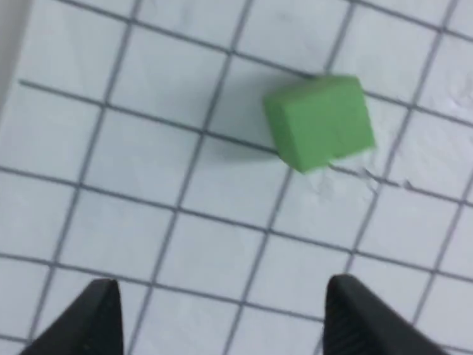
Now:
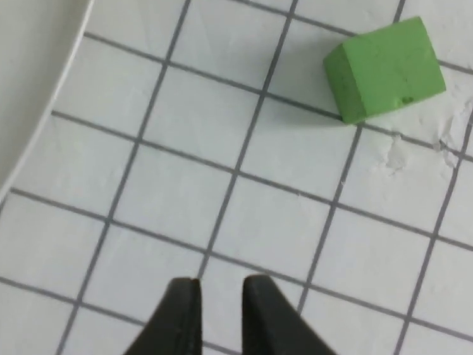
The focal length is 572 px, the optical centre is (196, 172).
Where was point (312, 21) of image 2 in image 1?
[253, 58]
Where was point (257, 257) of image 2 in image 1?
[198, 284]
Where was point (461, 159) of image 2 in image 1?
[381, 183]
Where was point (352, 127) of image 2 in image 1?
[287, 164]
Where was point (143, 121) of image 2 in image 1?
[83, 166]
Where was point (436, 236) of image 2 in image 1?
[355, 251]
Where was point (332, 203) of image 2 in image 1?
[266, 231]
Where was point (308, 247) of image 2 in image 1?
[245, 272]
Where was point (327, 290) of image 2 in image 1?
[260, 306]
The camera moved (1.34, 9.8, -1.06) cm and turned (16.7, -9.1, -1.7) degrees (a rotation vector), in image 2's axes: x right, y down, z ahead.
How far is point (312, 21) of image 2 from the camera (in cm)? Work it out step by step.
Match in image 1: (253, 58)
Lens distortion: small
With the camera's turn undone = (253, 58) rotated by (-16.7, 9.1, 1.7) degrees = (347, 229)
Shift in y = 229 - 21 = 208 px
Pixels from centre = 229 - 172 = 57 px
Depth = (focal length * move down - pixels from centre * move ahead) / shift = (572 * 9.8 - 57 * (-1.06)) / 208 = (5605.6 - (-60.42)) / 208 = 5666.02 / 208 = 27.2 cm
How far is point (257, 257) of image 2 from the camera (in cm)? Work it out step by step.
Match in image 1: (198, 284)
Lens distortion: small
With the camera's turn undone = (198, 284) rotated by (-16.7, 9.1, 1.7) degrees = (289, 478)
Shift in y = 478 - 257 = 221 px
Pixels from centre = 478 - 172 = 306 px
Depth = (focal length * move down - pixels from centre * move ahead) / shift = (572 * 9.8 - 306 * (-1.06)) / 221 = (5605.6 - (-324.36)) / 221 = 5929.96 / 221 = 26.8 cm
